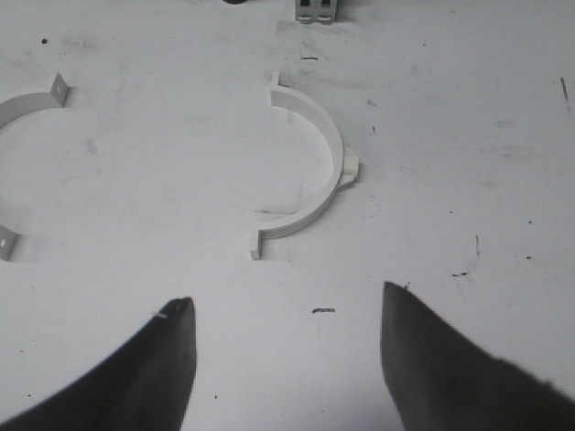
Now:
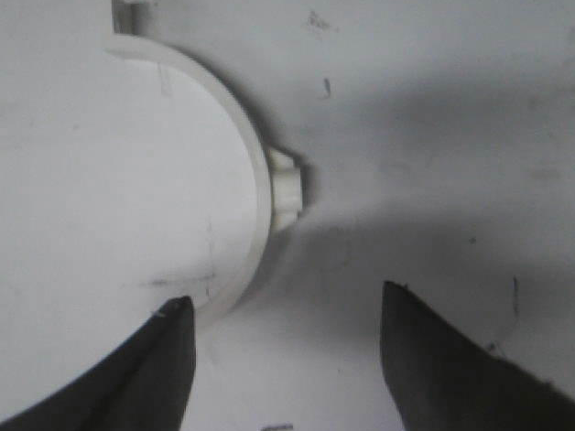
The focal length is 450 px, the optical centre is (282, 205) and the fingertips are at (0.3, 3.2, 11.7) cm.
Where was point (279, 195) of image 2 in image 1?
[346, 165]
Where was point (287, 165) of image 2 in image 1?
[351, 155]
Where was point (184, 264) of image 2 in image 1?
[281, 203]
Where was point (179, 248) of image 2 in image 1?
[280, 194]
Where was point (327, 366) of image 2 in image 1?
[361, 274]
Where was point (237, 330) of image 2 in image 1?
[307, 243]
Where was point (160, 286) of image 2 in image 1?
[265, 213]
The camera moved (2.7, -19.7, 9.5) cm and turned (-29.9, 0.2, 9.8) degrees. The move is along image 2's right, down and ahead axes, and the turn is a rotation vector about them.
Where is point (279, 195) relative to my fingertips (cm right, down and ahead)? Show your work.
In image 1: (346, 165)
Lens distortion: small
Without the rotation = (346, 165) rotated by (29.9, -0.2, -9.8) degrees = (325, -122)
Disparity in y = -122 - 195 = -317 px
Pixels from centre = -122 - 205 = -327 px
Depth = (focal length · move down - pixels from centre · move ahead) / disparity = (450 · (-19.7) - (-327) · 9.5) / (-317) = (-8865 - (-3106.5)) / (-317) = -5758.5 / (-317) = 18.2 cm
Right of the camera = (x - centre x) · depth / focal length = (279 - 282) · 18.2 / 450 = -0.1 cm
Down from the camera = (y - centre y) · depth / focal length = (195 - 205) · 18.2 / 450 = -0.4 cm
From the fingertips = (right, down, depth) - fingertips = (-0.1, -0.4, 18.2) - (0.3, 3.2, 11.7) = (-0.4, -3.6, 6.5) cm
Between the fingers? no
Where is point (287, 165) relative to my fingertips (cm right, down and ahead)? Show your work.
In image 1: (351, 155)
Lens distortion: small
Without the rotation = (351, 155) rotated by (29.9, -0.2, -9.8) degrees = (330, -139)
Disparity in y = -139 - 165 = -304 px
Pixels from centre = -139 - 205 = -344 px
Depth = (focal length · move down - pixels from centre · move ahead) / disparity = (450 · (-19.7) - (-344) · 9.5) / (-304) = (-8865 - (-3268)) / (-304) = -5597 / (-304) = 18.4 cm
Right of the camera = (x - centre x) · depth / focal length = (287 - 282) · 18.4 / 450 = 0.2 cm
Down from the camera = (y - centre y) · depth / focal length = (165 - 205) · 18.4 / 450 = -1.6 cm
From the fingertips = (right, down, depth) - fingertips = (0.2, -1.6, 18.4) - (0.3, 3.2, 11.7) = (-0.1, -4.8, 6.7) cm
Between the fingers? no
